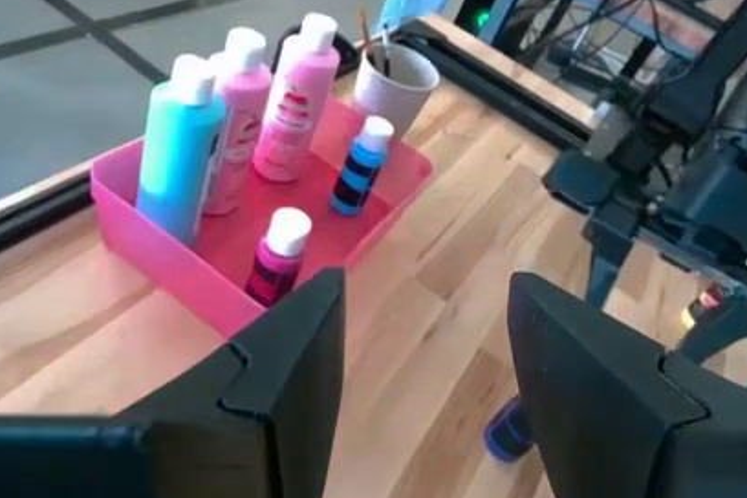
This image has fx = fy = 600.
Say whether the tiny blue bottle seen at (368, 145) is left of the gripper. True or false? -> True.
How far must the end effector move forward until its tips are level with the tiny blue bottle seen at (368, 145)? I need it in mm. Just the number. -> 413
